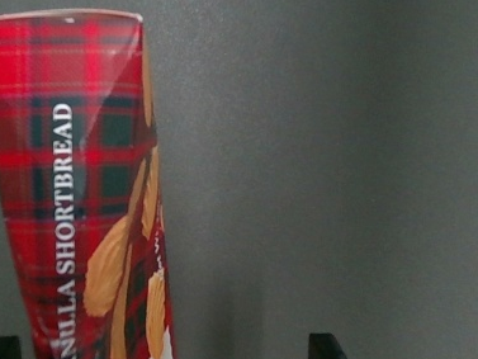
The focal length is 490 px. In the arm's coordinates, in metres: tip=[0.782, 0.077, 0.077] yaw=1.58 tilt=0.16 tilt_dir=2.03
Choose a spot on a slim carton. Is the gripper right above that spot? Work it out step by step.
Slim carton: pixel (86, 251)
Where the gripper would land: (156, 308)
Gap right in the picture ~ -0.020 m
Gap up in the picture ~ 0.039 m
Picture right, in the arm's axes = (cos(yaw), sin(yaw)) = (cos(1.58), sin(1.58)) = (-0.009, 1.000)
Picture up, in the arm's axes = (-sin(yaw), cos(yaw)) = (-1.000, -0.009)
Move = gap right * picture right + gap up * picture up = -0.020 * (-0.009, 1.000) + 0.039 * (-1.000, -0.009) = (-0.039, -0.020) m
New position = tip + move = (0.782, 0.077) + (-0.039, -0.020) = (0.743, 0.057) m
Length of the move = sqrt((-0.039)**2 + (-0.020)**2) = 0.044 m
Lined up (within 0.02 m)? 0.044 >= 0.02, so no
